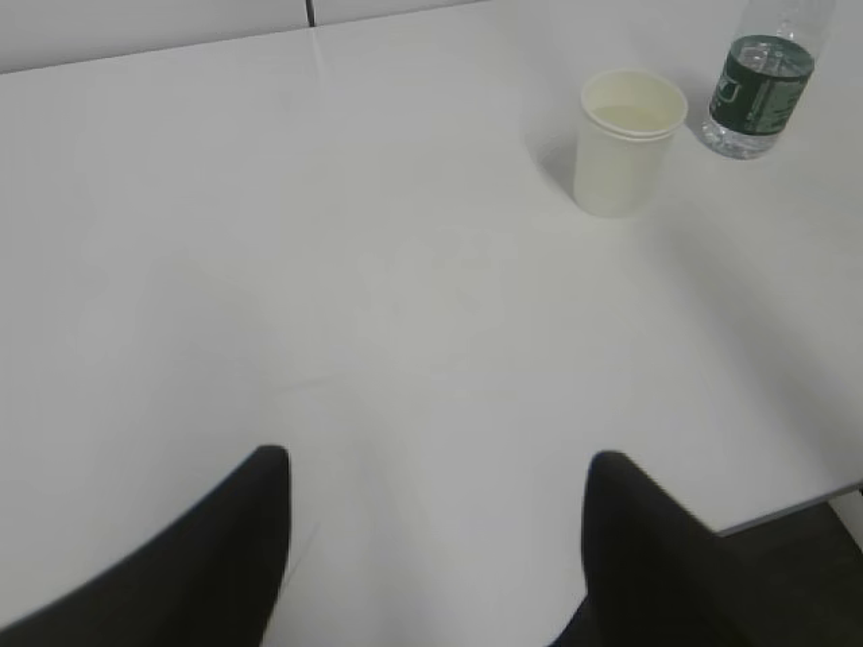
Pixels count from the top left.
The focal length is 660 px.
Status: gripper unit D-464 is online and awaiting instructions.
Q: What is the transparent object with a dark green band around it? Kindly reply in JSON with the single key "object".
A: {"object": "bottle"}
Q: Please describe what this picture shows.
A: The picture shows a white tabletop with a pale cup and a clear bottle with a green label near the upper right, while two dark gripper fingers appear at the bottom edge.
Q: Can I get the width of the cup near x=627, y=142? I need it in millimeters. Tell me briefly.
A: The cup near x=627, y=142 has a width of 61 mm.
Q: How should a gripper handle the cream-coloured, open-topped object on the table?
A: Grip its sides gently, keeping it upright.
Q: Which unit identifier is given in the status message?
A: The unit identifier given is D-464.
